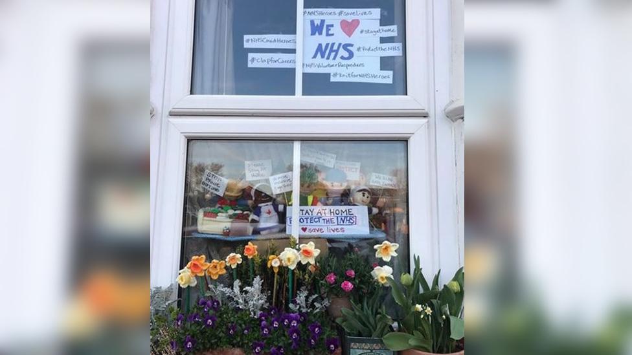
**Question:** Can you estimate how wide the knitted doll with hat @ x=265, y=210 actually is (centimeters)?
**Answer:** 13.0 centimeters

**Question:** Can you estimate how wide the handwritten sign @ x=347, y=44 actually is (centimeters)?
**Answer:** 37.6 centimeters

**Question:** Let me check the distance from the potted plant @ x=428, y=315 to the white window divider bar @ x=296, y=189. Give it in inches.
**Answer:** 24.8 inches

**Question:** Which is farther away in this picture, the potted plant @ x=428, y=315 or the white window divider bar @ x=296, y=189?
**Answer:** the white window divider bar

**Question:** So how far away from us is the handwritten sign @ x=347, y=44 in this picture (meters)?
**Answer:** 1.850 meters

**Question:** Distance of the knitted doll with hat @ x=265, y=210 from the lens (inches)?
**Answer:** 70.7 inches

